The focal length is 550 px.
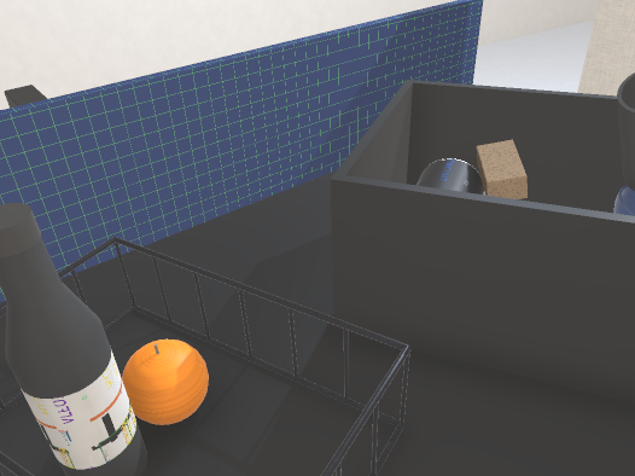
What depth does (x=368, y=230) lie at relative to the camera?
469 millimetres

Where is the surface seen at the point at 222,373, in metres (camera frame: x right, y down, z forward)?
(-0.088, 0.126, 0.508)

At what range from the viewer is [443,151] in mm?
676

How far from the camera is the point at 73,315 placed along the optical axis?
1.106 feet

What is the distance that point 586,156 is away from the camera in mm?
619

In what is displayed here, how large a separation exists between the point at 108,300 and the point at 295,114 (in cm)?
43.4

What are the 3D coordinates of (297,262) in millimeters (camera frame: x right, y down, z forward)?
(-24, 29, 649)

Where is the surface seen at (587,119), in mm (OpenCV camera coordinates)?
(287, -126, 598)

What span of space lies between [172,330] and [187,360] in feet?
0.407

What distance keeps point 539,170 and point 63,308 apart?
53.1 cm

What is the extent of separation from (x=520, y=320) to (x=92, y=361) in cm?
33.3

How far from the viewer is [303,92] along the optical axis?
2.885ft

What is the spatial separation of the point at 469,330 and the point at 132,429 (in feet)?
0.951

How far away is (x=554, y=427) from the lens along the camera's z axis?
1.469 ft

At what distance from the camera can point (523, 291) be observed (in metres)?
0.446

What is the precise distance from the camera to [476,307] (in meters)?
0.471

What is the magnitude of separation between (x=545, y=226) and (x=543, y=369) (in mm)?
144

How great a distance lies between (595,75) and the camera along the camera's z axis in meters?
1.169
